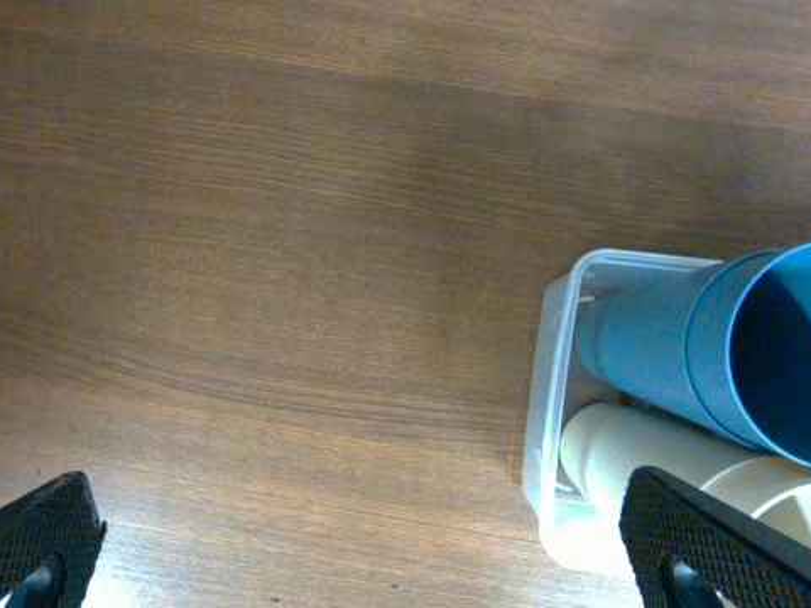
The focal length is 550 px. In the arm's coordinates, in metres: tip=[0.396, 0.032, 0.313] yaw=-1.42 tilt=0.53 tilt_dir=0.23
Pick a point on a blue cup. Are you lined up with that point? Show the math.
Blue cup: at (757, 343)
Spot straight below the gripper: (382, 381)
Gap right in the image: about 0.197 m
Gap up in the image: about 0.030 m
Image right, in the arm's axes = (cos(yaw), sin(yaw)) = (cos(-1.42), sin(-1.42)) = (0.150, -0.989)
Image up, in the arm's axes = (-sin(yaw), cos(yaw)) = (0.989, 0.150)
Move = gap right * image right + gap up * image up = 0.197 * (0.150, -0.989) + 0.030 * (0.989, 0.150) = (0.059, -0.190) m
Goal = tip + move = (0.396, 0.032) + (0.059, -0.190) = (0.455, -0.158) m
Distance to move = sqrt(0.059^2 + (-0.190)^2) = 0.199 m
Lined up (within 0.02 m)? 0.199 >= 0.02, so no
